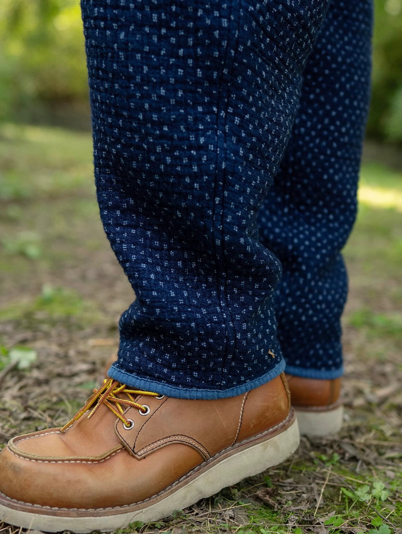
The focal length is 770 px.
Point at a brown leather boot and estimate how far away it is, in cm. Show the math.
Location: (316, 405)
Opposite edges: (301, 376), (331, 433)
Apparent size = sqrt((331 - 301)**2 + (433 - 376)**2) = 64 px
Physical size ~ 7.5 cm
Depth = focal length * physical size / apparent size = 770 * 7.5 / 64 = 90.2 cm
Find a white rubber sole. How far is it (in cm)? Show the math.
Location: (320, 421)
Opposite edges: (299, 423), (342, 419)
Apparent size = sqrt((342 - 299)**2 + (423 - 419)**2) = 43 px
Physical size ~ 5.1 cm
Depth = focal length * physical size / apparent size = 770 * 5.1 / 43 = 91.3 cm
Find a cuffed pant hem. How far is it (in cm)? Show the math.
Location: (190, 391)
Opposite edges: (108, 374), (278, 375)
Apparent size = sqrt((278 - 108)**2 + (375 - 374)**2) = 170 px
Physical size ~ 16.2 cm
Depth = focal length * physical size / apparent size = 770 * 16.2 / 170 = 73.4 cm
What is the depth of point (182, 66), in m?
0.657
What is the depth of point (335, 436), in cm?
91.5
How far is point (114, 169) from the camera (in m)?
0.700
